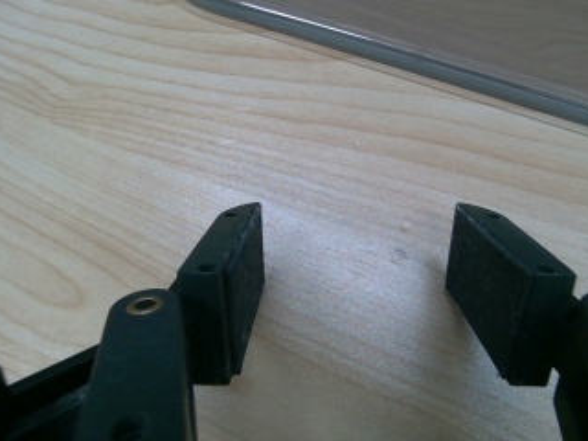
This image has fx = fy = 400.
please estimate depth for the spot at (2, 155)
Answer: 13.8 centimeters
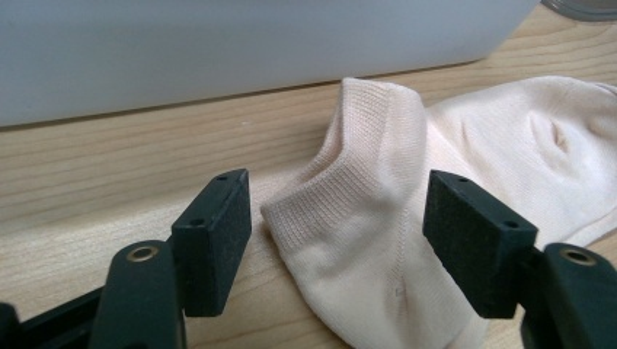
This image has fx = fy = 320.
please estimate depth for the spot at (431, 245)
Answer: 9.4 centimeters
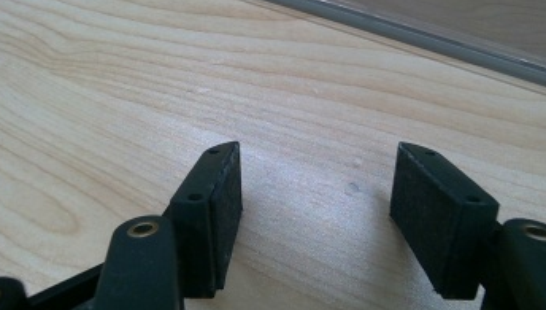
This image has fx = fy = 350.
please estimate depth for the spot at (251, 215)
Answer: 10.7 centimeters
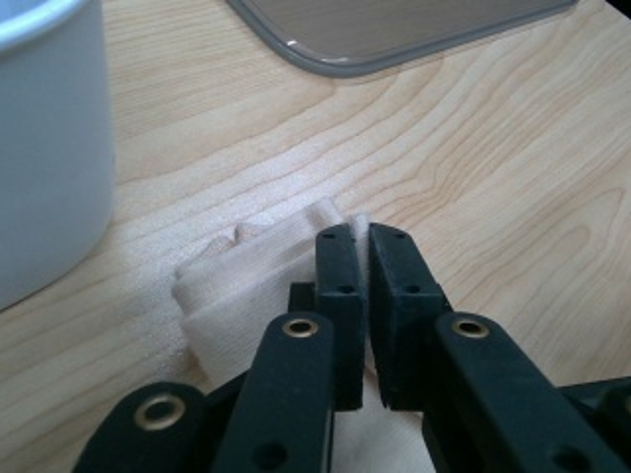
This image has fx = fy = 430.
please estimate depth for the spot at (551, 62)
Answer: 27.9 centimeters
